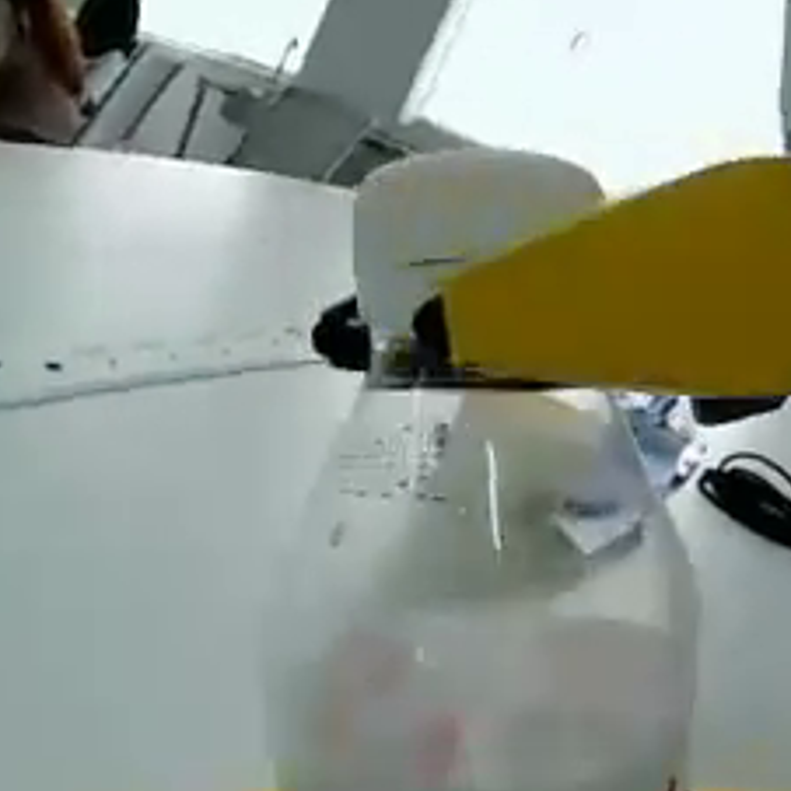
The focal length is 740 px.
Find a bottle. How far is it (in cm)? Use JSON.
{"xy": [484, 617], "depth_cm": 7.8}
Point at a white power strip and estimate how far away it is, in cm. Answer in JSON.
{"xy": [19, 376], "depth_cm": 30.1}
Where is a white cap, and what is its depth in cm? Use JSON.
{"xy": [439, 215], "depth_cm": 8.2}
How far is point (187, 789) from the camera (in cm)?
17.3
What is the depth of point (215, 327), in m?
0.457
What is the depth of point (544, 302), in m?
0.068
